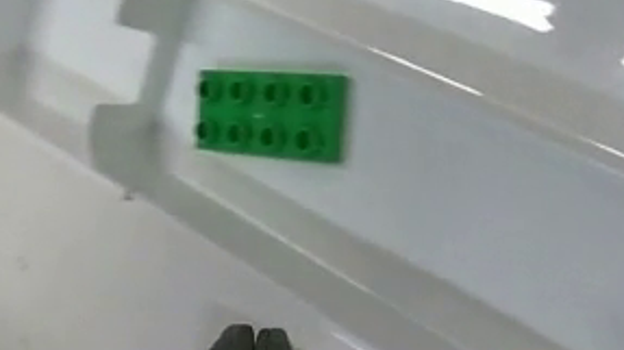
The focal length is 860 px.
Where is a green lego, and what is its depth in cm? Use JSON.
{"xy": [277, 114], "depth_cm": 31.5}
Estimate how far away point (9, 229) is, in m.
0.441
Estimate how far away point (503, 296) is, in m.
0.279
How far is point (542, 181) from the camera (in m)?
0.268
